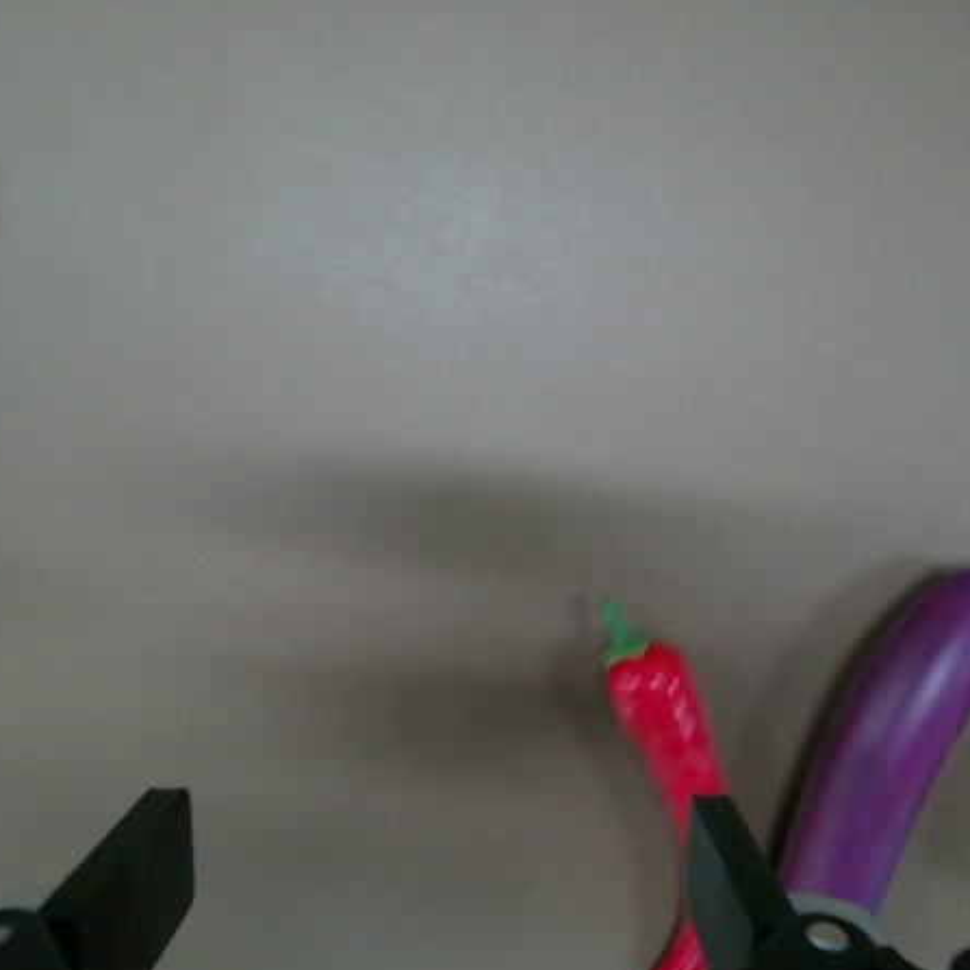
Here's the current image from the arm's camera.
[request] A vertical partition drawn in the image halfway between the purple eggplant and the red chili pepper seen at (654, 697) splits the picture in two. Which part holds the red chili pepper seen at (654, 697): left or right?
[reply] left
[request] For the purple eggplant to have a smaller x coordinate than the red chili pepper seen at (654, 697), which way must the x-axis increase across the image: left or right?
[reply] left
